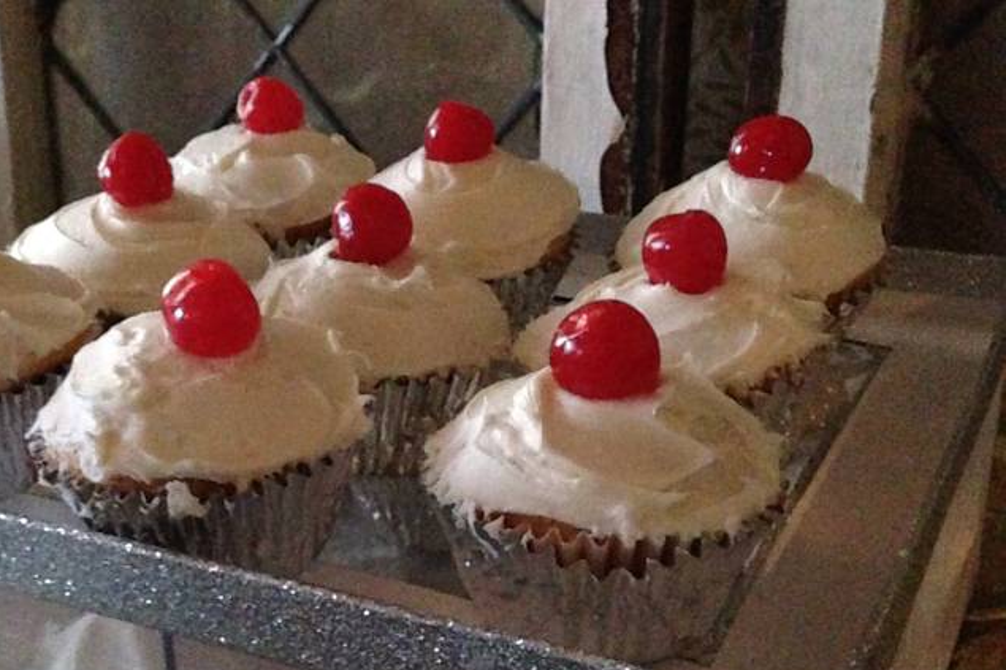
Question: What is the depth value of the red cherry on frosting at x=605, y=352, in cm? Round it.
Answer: 44 centimetres

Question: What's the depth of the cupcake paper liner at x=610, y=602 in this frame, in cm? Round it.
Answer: 46 centimetres

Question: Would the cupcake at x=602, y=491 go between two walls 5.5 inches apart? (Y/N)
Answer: Y

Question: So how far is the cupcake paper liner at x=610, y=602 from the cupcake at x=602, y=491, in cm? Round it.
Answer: 3 centimetres

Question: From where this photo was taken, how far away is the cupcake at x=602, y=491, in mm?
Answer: 442 millimetres

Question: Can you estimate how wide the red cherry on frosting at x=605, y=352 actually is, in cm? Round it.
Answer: 2 centimetres

